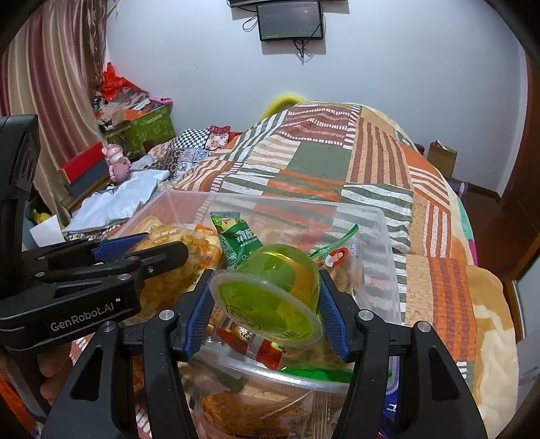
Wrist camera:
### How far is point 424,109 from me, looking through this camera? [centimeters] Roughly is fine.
Looks like 95 centimeters.

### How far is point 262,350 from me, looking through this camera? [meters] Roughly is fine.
Looks like 0.14 meters.

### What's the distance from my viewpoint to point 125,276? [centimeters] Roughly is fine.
Approximately 8 centimeters.

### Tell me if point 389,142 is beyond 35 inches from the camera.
No

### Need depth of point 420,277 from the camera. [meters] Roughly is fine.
0.19 meters, roughly.

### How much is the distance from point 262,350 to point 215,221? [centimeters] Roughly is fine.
Estimated: 11 centimeters.

